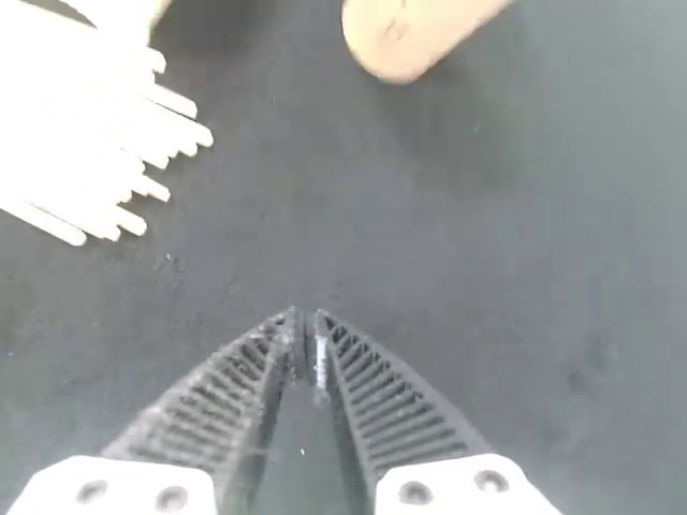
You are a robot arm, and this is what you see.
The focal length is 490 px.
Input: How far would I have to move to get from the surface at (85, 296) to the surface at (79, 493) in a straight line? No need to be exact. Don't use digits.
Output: Twelve centimetres.
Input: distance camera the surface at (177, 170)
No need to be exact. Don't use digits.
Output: Twenty centimetres.
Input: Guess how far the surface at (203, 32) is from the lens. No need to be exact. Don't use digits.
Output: Twenty-two centimetres.
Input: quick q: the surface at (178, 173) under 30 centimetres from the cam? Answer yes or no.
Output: Yes.
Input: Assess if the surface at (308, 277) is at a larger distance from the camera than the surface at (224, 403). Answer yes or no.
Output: Yes.
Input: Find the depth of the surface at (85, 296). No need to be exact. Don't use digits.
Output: Eighteen centimetres.
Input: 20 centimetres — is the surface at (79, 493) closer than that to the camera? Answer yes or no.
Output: Yes.
